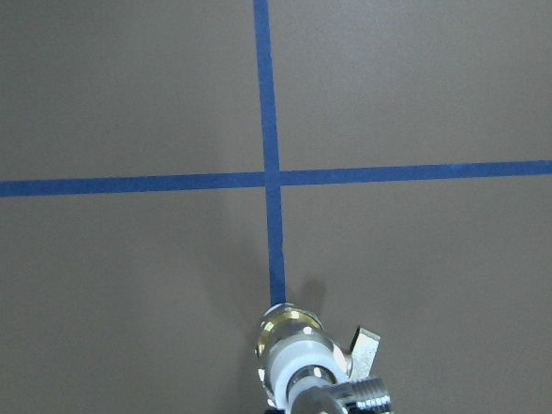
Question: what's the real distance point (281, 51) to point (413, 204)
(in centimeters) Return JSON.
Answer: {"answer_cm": 13.5}

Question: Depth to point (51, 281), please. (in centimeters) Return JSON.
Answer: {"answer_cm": 27.1}

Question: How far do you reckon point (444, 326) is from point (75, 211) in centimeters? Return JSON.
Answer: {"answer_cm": 25.0}

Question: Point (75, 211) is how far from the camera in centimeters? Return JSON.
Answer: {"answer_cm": 27.4}

